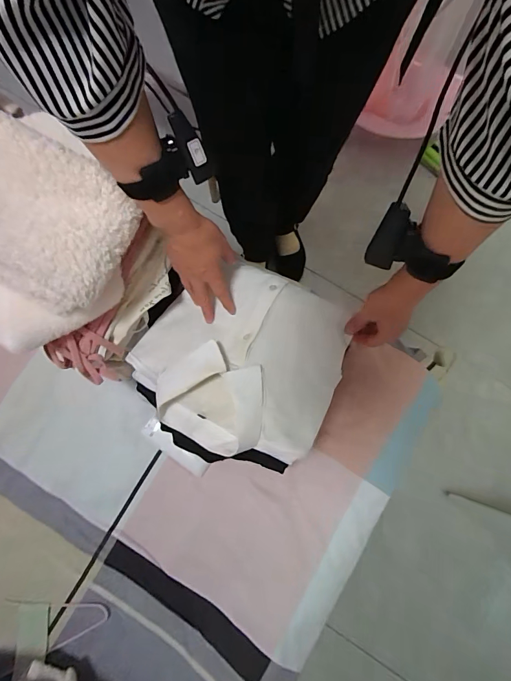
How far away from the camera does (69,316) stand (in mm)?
436

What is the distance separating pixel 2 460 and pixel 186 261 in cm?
50.5

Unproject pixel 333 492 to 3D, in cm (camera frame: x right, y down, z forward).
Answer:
(13.4, 26.1, 62.0)

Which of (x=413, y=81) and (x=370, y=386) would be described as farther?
(x=413, y=81)

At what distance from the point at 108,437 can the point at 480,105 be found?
26.70 inches

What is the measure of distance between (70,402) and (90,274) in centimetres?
37.0

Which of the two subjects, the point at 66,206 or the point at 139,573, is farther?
the point at 139,573

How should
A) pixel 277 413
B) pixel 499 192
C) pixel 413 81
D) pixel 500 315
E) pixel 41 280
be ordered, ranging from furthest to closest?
pixel 500 315 → pixel 413 81 → pixel 277 413 → pixel 41 280 → pixel 499 192

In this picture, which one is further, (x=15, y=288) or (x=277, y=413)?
(x=277, y=413)

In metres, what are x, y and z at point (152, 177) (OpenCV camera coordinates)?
(-0.109, -0.173, 0.382)

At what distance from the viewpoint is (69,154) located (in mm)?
397

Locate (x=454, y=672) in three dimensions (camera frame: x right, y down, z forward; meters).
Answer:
(0.552, 0.924, 1.001)

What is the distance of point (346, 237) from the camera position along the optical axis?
41.29 inches

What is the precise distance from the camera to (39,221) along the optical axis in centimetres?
40.2

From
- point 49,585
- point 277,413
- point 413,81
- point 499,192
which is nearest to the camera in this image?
point 499,192

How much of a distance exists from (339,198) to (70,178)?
83.6 centimetres

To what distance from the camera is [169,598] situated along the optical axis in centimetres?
61.2

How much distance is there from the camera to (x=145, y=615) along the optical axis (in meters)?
0.605

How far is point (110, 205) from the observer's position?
40.5cm

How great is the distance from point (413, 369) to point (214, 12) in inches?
22.77

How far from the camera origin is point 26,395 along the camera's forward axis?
0.673 m

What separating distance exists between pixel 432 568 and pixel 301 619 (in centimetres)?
61.2

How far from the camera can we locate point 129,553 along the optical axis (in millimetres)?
619
